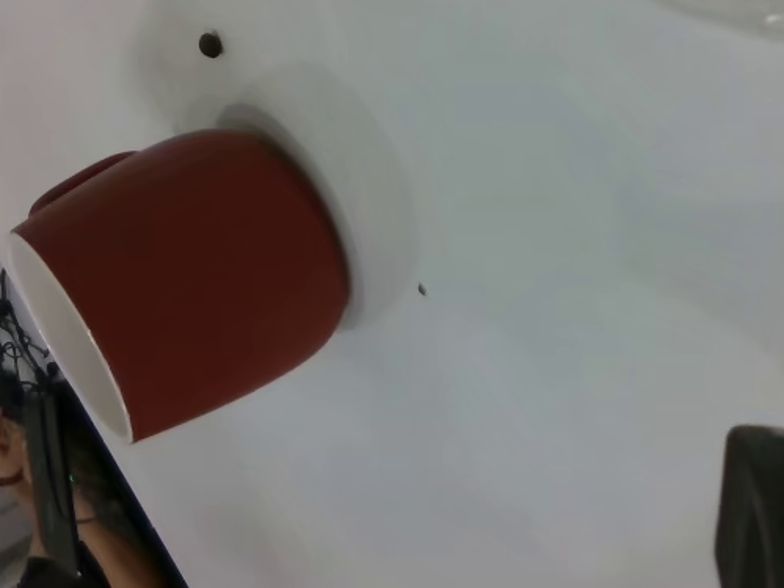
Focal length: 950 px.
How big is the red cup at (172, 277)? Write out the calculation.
Physical span: about 11.4 cm
Endpoints: (45, 341), (320, 204)
Span in the image = sqrt((320 - 45)^2 + (341 - 204)^2) = 307 px
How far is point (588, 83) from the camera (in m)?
0.210
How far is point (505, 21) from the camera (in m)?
0.221
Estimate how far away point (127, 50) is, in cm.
40.4
